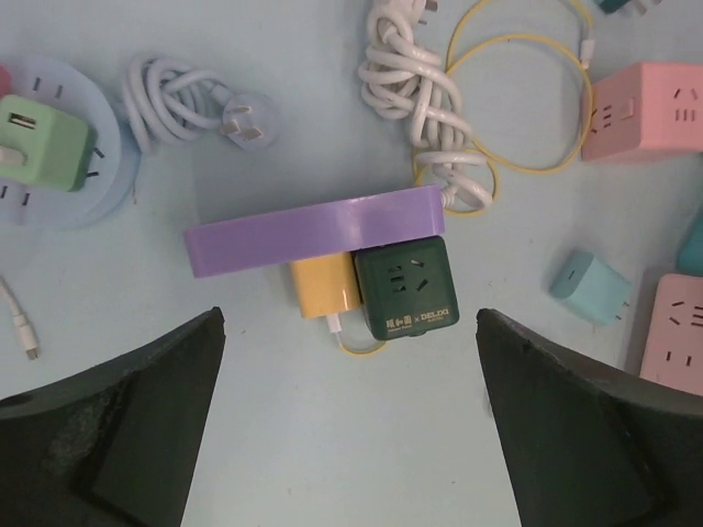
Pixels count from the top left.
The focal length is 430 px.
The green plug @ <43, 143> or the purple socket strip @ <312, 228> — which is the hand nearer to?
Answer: The purple socket strip
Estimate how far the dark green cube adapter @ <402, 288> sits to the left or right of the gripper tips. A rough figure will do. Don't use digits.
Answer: Right three centimetres
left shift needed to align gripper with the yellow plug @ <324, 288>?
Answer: Yes
